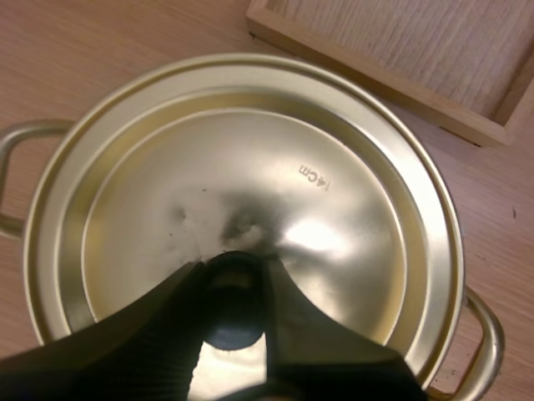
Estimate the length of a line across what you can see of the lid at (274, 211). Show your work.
Actual size ≈ 16.6 cm
Endpoints: (39, 185), (458, 233)
Size in the image = √((458 − 39)² + (233 − 185)²) = 422 px
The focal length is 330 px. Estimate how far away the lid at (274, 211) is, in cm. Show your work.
Depth = focal length × actual size ÷ size in the image = 330 × 16.6 ÷ 422 = 13.0 cm
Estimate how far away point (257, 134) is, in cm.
13.2
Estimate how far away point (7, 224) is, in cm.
12.9
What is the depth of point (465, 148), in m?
0.201
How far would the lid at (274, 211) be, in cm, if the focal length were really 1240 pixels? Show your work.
Depth = focal length × actual size ÷ size in the image = 1240 × 16.6 ÷ 422 = 48.8 cm
